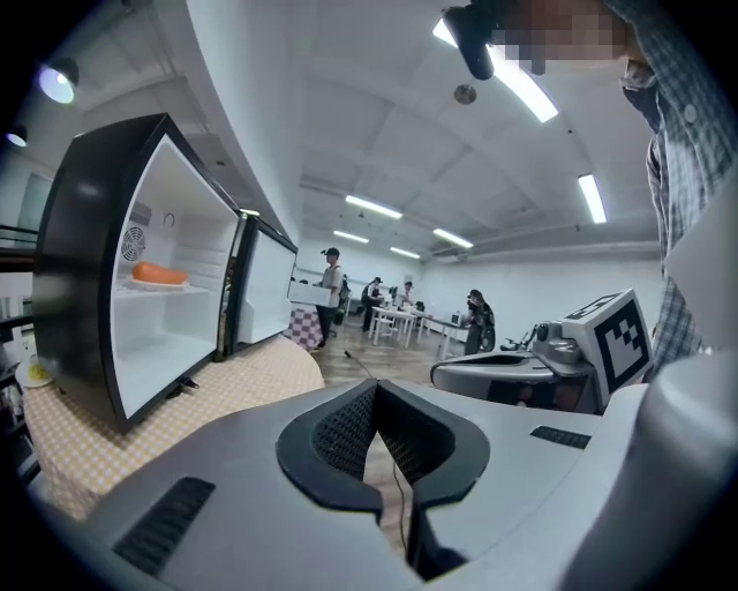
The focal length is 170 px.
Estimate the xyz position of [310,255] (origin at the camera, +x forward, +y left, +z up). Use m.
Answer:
(5.617, 2.140, 1.308)

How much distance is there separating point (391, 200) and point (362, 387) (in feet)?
15.784

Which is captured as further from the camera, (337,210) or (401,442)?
(337,210)

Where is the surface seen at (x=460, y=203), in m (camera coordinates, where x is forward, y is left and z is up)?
(3.732, -2.107, 2.216)

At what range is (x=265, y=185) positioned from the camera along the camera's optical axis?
2.032 metres

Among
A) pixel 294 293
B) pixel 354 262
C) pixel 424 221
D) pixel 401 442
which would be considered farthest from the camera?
pixel 354 262

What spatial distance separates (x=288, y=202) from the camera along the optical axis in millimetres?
3408

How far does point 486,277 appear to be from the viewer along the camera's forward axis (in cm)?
477.3

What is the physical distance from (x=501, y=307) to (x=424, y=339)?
2322 mm

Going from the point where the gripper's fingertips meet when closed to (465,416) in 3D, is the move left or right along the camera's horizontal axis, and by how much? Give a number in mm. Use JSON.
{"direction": "right", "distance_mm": 29}

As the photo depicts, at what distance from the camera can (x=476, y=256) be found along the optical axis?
16.532ft

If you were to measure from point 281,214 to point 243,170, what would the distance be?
1848 millimetres

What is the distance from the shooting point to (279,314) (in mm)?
782

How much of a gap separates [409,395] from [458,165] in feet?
12.631

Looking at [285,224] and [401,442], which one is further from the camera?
[285,224]

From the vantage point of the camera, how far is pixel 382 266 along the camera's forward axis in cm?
576.4

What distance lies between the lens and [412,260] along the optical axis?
596.7 cm

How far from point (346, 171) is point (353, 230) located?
2493mm

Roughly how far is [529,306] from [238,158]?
587.0 centimetres

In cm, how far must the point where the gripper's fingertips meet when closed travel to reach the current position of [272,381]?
50.8

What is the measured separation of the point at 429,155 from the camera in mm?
2562

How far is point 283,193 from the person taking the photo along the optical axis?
9.425 ft

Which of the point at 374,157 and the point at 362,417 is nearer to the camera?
the point at 362,417

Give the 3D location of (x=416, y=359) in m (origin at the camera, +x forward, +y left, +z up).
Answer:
(3.170, -0.813, -1.247)

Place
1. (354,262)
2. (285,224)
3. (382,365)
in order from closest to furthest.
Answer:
1. (382,365)
2. (285,224)
3. (354,262)

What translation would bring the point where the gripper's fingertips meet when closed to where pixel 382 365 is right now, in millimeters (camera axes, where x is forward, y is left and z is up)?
(2507, -117, -1059)

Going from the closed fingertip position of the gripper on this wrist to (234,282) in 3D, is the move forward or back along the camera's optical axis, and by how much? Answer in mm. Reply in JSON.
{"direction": "forward", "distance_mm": 345}
